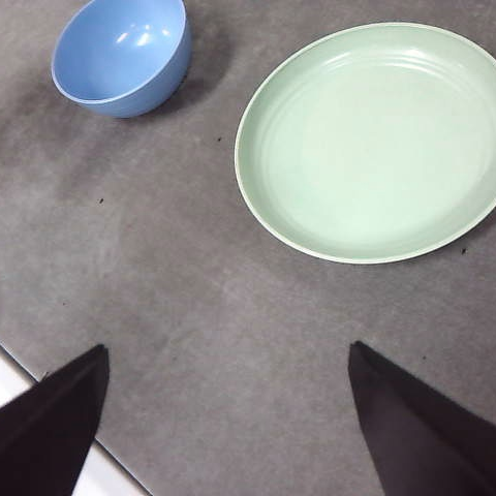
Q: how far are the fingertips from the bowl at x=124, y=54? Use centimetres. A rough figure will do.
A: 44 centimetres
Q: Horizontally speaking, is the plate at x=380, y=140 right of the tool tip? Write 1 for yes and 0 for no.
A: 1
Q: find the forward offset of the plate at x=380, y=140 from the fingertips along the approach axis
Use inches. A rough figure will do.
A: 10 inches
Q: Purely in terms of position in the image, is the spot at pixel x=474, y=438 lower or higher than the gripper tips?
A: lower
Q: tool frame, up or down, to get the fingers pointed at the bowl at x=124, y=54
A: up
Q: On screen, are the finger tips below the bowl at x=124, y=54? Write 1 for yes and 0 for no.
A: 1
